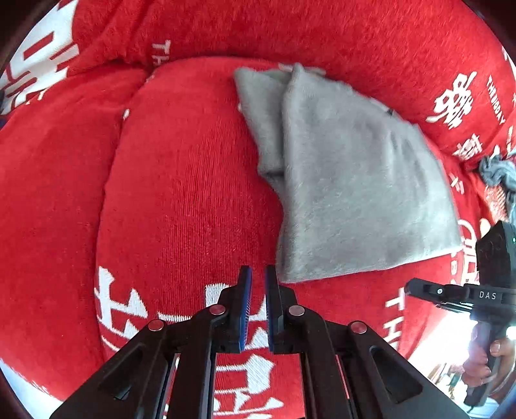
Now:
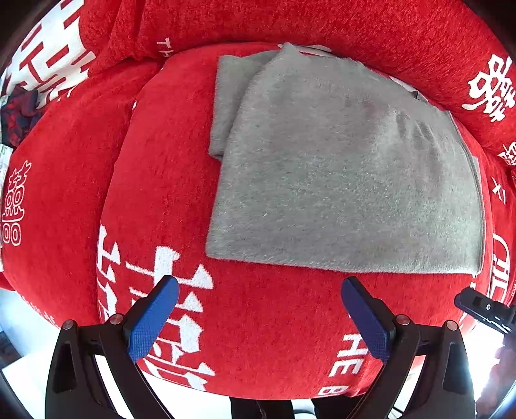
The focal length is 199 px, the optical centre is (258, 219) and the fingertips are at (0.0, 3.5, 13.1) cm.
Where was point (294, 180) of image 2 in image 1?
[342, 196]
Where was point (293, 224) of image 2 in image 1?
[348, 237]
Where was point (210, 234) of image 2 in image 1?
[290, 258]
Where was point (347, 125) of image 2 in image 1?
[363, 144]
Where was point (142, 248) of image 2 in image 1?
[183, 291]
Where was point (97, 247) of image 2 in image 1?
[98, 297]
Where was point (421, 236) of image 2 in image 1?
[422, 230]
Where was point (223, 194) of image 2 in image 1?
[295, 214]
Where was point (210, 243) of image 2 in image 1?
[291, 267]
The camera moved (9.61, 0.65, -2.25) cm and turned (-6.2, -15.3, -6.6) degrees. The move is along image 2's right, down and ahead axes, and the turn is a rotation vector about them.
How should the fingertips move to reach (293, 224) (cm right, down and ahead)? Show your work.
Same point in image 1: (348, 237)
Lens distortion: small
Without the rotation = (348, 237) rotated by (6.2, 15.3, 6.6) degrees = (420, 232)
Parallax in x = 420 − 293 = 127 px
Pixels from centre = 420 − 258 = 162 px
Depth = (focal length × move right − pixels from centre × move ahead) / parallax = (199 × 9.61 − 162 × (-2.25)) / 127 = (1912.39 − (-364.5)) / 127 = 2276.89 / 127 = 17.9 cm
Right of the camera = (x − centre x) × depth / focal length = (293 − 258) × 17.9 / 199 = 3.1 cm
Down from the camera = (y − centre y) × depth / focal length = (224 − 219) × 17.9 / 199 = 0.4 cm
Offset = (right, down, depth) − fingertips = (3.1, 0.4, 17.9) − (0.0, 3.5, 13.1) = (3.1, -3.1, 4.8) cm
Between the fingers? no
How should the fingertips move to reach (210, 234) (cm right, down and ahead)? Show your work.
Same point in image 1: (290, 258)
Lens distortion: small
Without the rotation = (290, 258) rotated by (6.2, 15.3, 6.6) degrees = (343, 245)
Parallax in x = 343 − 210 = 133 px
Pixels from centre = 343 − 258 = 85 px
Depth = (focal length × move right − pixels from centre × move ahead) / parallax = (199 × 9.61 − 85 × (-2.25)) / 133 = (1912.39 − (-191.25)) / 133 = 2103.64 / 133 = 15.8 cm
Right of the camera ≈ -4.0 cm
Down from the camera ≈ 1.2 cm
Offset = (right, down, depth) − fingertips = (-4.0, 1.2, 15.8) − (0.0, 3.5, 13.1) = (-4.0, -2.3, 2.7) cm
Between the fingers? no
